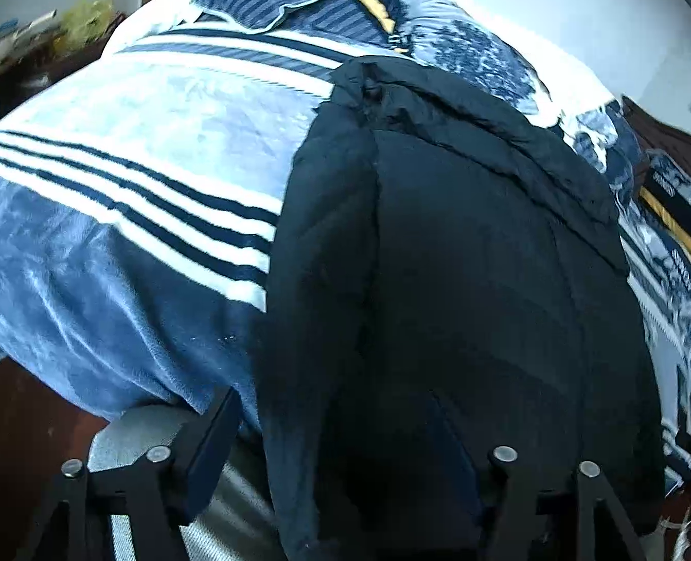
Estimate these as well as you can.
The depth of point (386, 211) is 23.1 cm.
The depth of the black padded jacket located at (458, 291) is 21.8 cm.
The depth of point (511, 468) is 6.2 cm.
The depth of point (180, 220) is 21.0 cm.
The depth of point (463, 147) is 31.2 cm.
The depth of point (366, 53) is 63.8 cm.
